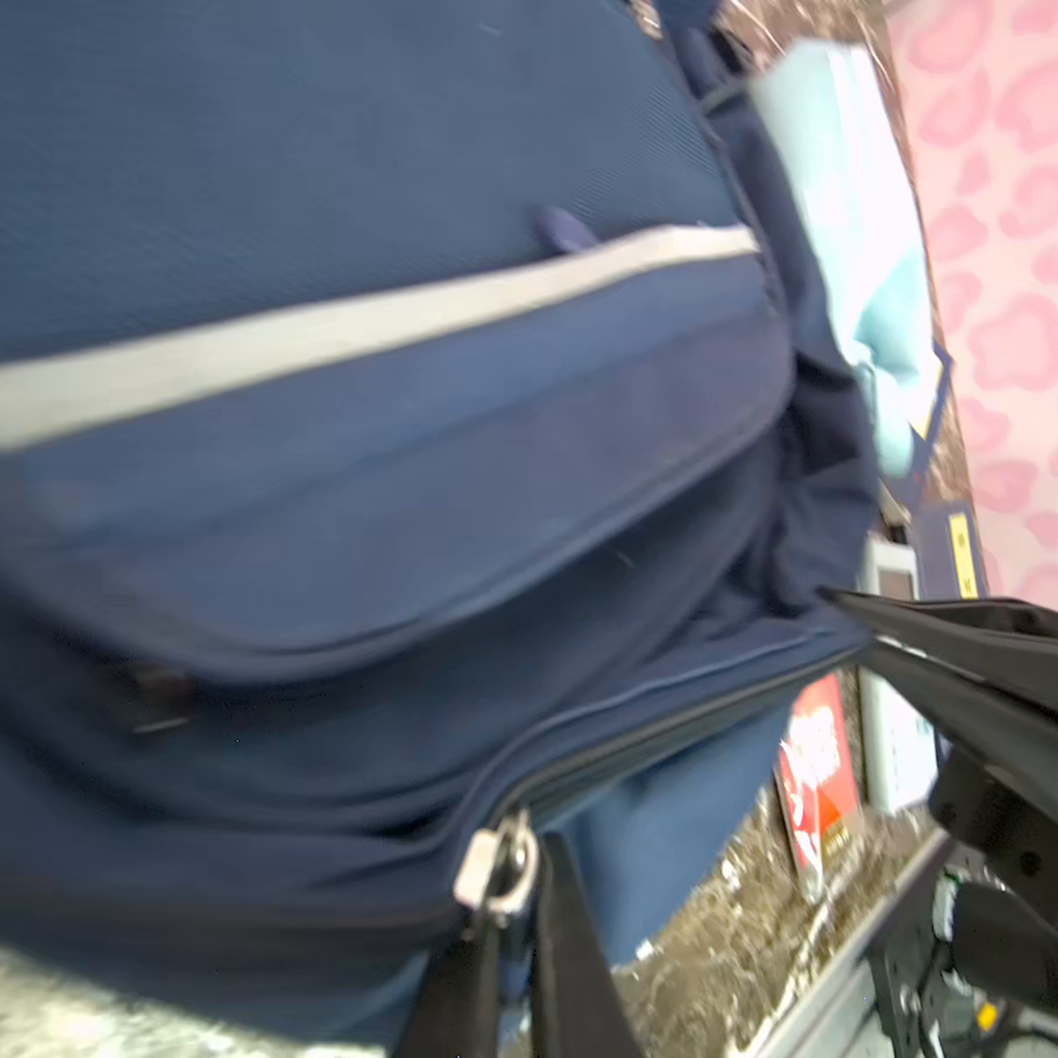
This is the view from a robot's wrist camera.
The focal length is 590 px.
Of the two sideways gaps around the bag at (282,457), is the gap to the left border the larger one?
no

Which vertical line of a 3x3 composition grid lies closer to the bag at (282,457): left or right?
left

